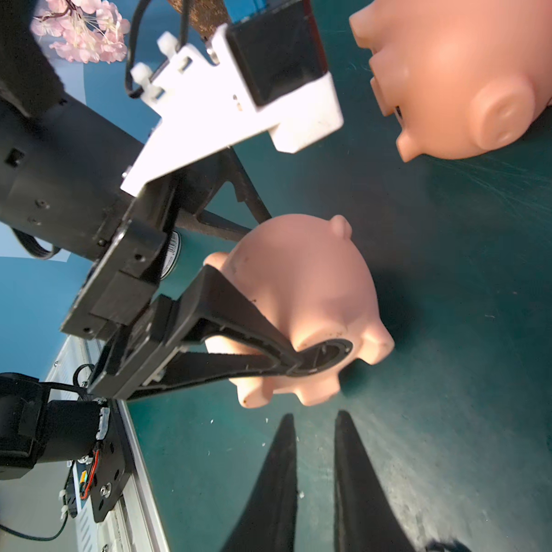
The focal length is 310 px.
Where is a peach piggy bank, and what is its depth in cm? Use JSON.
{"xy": [296, 267], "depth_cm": 16.8}
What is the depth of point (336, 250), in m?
0.18
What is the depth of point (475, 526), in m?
0.15
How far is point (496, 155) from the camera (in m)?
0.21
